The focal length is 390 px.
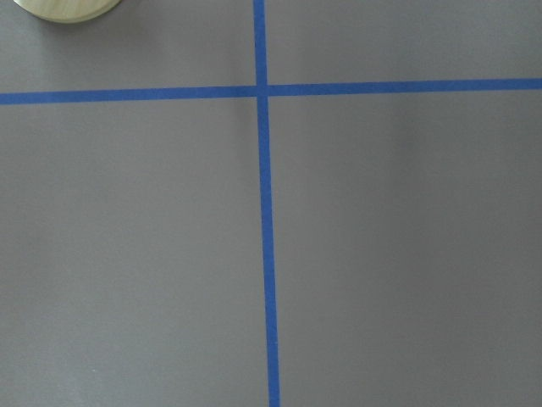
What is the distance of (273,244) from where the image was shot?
0.352 metres

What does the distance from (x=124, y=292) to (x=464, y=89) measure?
0.353 metres

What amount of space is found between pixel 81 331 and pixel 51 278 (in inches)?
2.13

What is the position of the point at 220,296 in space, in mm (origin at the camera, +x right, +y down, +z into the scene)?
(-45, 81, 353)

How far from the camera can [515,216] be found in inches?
13.96

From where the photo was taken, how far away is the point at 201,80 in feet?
1.142

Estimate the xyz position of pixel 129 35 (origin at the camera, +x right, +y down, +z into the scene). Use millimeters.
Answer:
(-124, -150, 346)

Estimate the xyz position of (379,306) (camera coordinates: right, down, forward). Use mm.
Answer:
(98, 91, 355)

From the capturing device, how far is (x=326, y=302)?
1.162 ft

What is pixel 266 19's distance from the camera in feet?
1.141

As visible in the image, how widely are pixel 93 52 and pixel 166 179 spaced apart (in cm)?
12.8

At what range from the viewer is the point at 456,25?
0.350m

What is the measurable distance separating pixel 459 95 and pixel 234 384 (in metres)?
0.329

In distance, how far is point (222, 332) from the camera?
354 mm

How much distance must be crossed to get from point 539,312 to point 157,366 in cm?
35.0

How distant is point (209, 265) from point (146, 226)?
66 mm

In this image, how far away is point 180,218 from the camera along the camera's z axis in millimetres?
351

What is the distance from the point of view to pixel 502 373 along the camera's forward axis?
35.8cm
